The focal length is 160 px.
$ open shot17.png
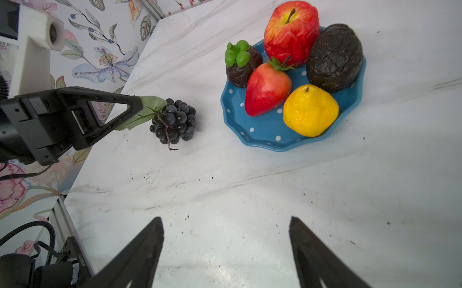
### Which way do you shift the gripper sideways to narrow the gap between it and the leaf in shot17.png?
left

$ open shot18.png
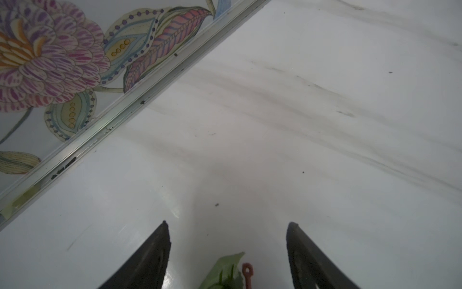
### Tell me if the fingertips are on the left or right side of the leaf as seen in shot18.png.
right

